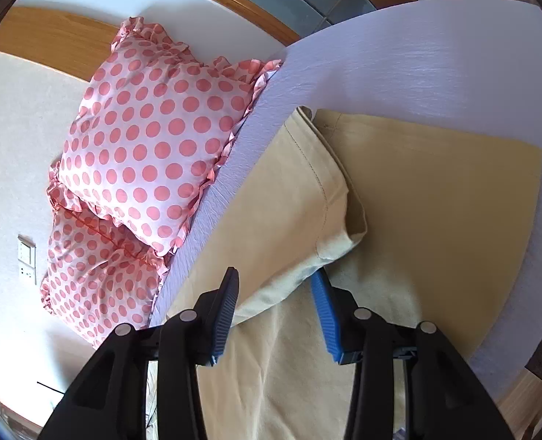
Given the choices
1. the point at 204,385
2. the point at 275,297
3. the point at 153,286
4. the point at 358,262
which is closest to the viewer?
the point at 358,262

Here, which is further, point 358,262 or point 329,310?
point 358,262

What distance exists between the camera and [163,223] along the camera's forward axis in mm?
368

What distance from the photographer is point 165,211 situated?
361mm

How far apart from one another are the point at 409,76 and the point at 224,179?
266 millimetres

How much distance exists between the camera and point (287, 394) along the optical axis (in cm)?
10.6

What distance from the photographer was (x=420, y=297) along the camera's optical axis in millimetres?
78

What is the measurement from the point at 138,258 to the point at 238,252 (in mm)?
414

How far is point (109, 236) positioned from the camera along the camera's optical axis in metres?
0.465

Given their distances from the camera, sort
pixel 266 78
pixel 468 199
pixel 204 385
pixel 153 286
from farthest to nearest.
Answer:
pixel 153 286, pixel 266 78, pixel 204 385, pixel 468 199

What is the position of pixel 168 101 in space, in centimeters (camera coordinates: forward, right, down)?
(30.7, -17.1, -19.4)

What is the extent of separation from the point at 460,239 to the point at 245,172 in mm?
234

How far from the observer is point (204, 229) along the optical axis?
310 mm

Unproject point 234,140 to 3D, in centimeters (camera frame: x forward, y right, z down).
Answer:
(35.1, -6.0, -13.0)

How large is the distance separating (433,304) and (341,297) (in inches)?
1.63

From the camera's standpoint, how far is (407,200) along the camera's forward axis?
0.098 meters

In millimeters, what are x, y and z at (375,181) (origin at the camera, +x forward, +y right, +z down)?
(117, 60, -22)

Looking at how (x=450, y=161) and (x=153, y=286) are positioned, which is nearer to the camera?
(x=450, y=161)

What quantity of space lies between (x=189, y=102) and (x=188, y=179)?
128mm

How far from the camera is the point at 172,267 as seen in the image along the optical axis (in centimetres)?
39.7

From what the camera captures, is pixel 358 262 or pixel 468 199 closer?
pixel 468 199

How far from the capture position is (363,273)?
105 millimetres

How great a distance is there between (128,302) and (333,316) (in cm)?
51.8
